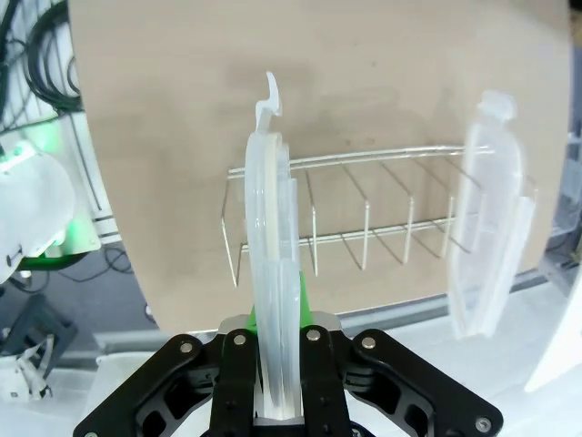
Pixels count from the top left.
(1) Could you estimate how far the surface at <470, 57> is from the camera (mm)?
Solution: 291 mm
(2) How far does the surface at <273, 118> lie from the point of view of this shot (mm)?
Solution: 308 mm
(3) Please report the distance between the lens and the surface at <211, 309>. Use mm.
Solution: 402 mm
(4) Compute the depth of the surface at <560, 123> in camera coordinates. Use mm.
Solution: 330 mm
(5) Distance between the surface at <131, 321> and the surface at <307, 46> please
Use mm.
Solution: 1735 mm
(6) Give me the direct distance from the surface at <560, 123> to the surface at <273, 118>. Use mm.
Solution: 385 mm
